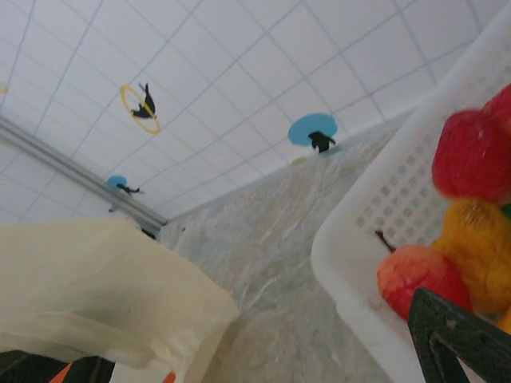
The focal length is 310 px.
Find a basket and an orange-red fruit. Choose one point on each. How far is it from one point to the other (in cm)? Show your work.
Basket: at (383, 199), depth ≈ 24.6 cm
Orange-red fruit: at (419, 280), depth ≈ 18.0 cm
Difference in the image plane ≈ 4.5 cm
Depth difference = 24.6 - 18.0 = 6.6 cm
Total distance = √(difference in the image plane² + depth difference²) = √(4.5² + 6.6²) = 8.0 cm
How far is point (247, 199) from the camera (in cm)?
59.9
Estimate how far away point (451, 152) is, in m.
0.213
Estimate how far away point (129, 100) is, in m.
0.563
